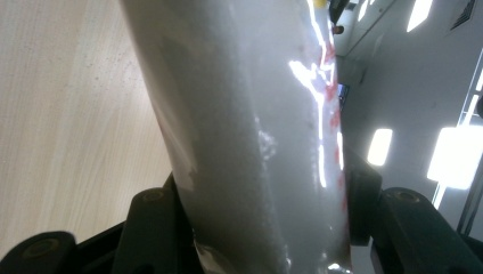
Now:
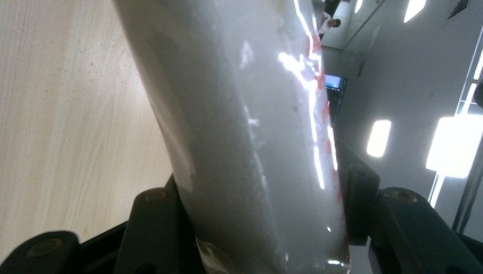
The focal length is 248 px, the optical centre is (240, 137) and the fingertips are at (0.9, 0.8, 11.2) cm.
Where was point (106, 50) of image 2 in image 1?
[112, 64]
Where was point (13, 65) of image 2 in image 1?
[18, 83]
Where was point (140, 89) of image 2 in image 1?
[145, 101]
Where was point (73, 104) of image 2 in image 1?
[77, 119]
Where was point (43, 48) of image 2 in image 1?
[50, 65]
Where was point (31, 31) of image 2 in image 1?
[38, 49]
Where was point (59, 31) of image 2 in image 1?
[66, 47]
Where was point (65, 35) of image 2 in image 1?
[72, 52]
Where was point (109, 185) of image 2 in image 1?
[112, 190]
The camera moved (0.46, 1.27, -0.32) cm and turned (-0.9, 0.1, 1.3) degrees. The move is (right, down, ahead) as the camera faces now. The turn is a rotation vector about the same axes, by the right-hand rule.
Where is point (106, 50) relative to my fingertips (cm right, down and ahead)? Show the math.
Same point in image 1: (112, 64)
Lens distortion: small
With the camera's turn undone = (112, 64) rotated by (0.9, -0.1, -1.3) degrees = (109, 63)
Shift in y = 63 - 50 = 13 px
Pixels from centre = 63 - 137 = -74 px
Depth = (focal length * move down - pixels from centre * move ahead) / shift = (248 * 1.27 - (-74) * (-0.32)) / 13 = (314.96 - 23.68) / 13 = 291.28 / 13 = 22.4 cm
Right of the camera = (x - centre x) * depth / focal length = (106 - 240) * 22.4 / 248 = -12.1 cm
Down from the camera = (y - centre y) * depth / focal length = (50 - 137) * 22.4 / 248 = -7.9 cm
Offset = (right, down, depth) - fingertips = (-12.1, -7.9, 22.4) - (0.9, 0.8, 11.2) = (-13.0, -8.7, 11.2) cm
Between the fingers? no
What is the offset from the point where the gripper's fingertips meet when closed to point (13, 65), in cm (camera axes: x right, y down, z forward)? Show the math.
Same point in image 1: (18, 83)
Lens distortion: small
With the camera's turn undone = (18, 83) rotated by (0.9, -0.1, -1.3) degrees = (15, 84)
Shift in y = 84 - 65 = 19 px
Pixels from centre = 84 - 137 = -53 px
Depth = (focal length * move down - pixels from centre * move ahead) / shift = (248 * 1.27 - (-53) * (-0.32)) / 19 = (314.96 - 16.96) / 19 = 298 / 19 = 15.7 cm
Right of the camera = (x - centre x) * depth / focal length = (13 - 240) * 15.7 / 248 = -14.4 cm
Down from the camera = (y - centre y) * depth / focal length = (65 - 137) * 15.7 / 248 = -4.6 cm
Offset = (right, down, depth) - fingertips = (-14.4, -4.6, 15.7) - (0.9, 0.8, 11.2) = (-15.3, -5.4, 4.5) cm
Between the fingers? no
